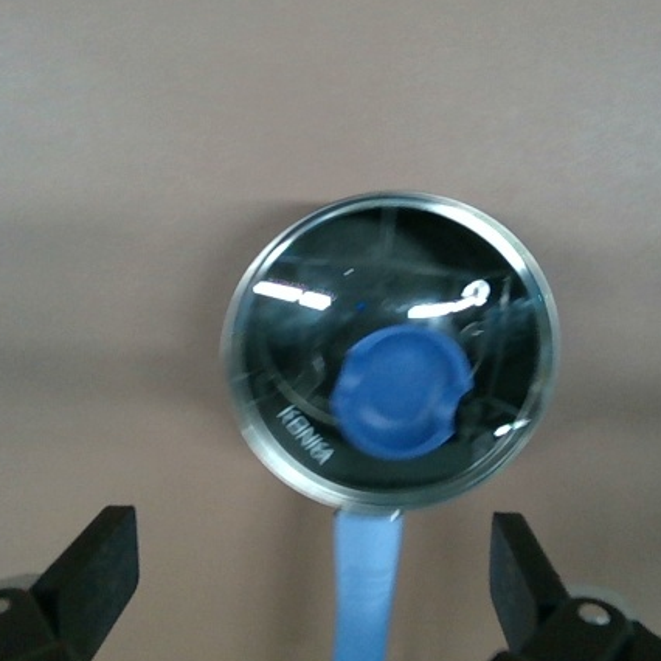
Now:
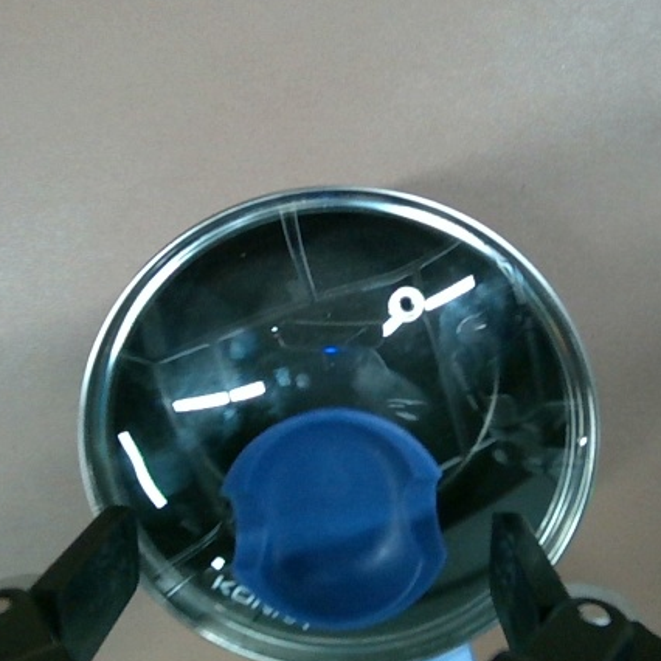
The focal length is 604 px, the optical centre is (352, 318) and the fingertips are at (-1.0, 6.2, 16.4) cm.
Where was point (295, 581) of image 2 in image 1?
[362, 415]
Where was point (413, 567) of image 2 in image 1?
[431, 434]
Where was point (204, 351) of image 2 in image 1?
[327, 267]
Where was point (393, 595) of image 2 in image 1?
[413, 445]
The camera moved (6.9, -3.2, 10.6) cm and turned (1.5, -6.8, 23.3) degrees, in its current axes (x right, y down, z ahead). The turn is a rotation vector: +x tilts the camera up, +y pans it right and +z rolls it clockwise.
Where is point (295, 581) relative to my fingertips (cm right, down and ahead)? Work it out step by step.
Match in image 1: (362, 415)
Lens distortion: small
Without the rotation = (362, 415) rotated by (-1.5, 6.8, -23.3) degrees = (474, 406)
Parallax in x = 474 - 295 = 179 px
Pixels from centre = 474 - 352 = 122 px
Depth = (focal length × move right - pixels from centre × move ahead) / parallax = (604 × 6.9 - 122 × 10.6) / 179 = (4167.6 - 1293.2) / 179 = 2874.4 / 179 = 16.1 cm
Right of the camera = (x - centre x) × depth / focal length = (295 - 352) × 16.1 / 604 = -1.5 cm
Down from the camera = (y - centre y) × depth / focal length = (581 - 318) × 16.1 / 604 = 7.0 cm
Offset = (right, down, depth) - fingertips = (-1.5, 7.0, 16.1) - (-1.0, 6.2, 16.4) = (-0.5, 0.8, -0.3) cm
Would closing now pinch that exact spot? yes
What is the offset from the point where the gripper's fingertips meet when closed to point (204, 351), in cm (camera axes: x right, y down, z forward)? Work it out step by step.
Match in image 1: (327, 267)
Lens distortion: small
Without the rotation = (327, 267) rotated by (-1.5, 6.8, -23.3) degrees = (382, 282)
Parallax in x = 382 - 204 = 178 px
Pixels from centre = 382 - 352 = 30 px
Depth = (focal length × move right - pixels from centre × move ahead) / parallax = (604 × 6.9 - 30 × 10.6) / 178 = (4167.6 - 318) / 178 = 3849.6 / 178 = 21.6 cm
Right of the camera = (x - centre x) × depth / focal length = (204 - 352) × 21.6 / 604 = -5.3 cm
Down from the camera = (y - centre y) × depth / focal length = (351 - 318) × 21.6 / 604 = 1.2 cm
Offset = (right, down, depth) - fingertips = (-5.3, 1.2, 21.6) - (-1.0, 6.2, 16.4) = (-4.3, -5.0, 5.2) cm
Would closing now pinch that exact spot? no
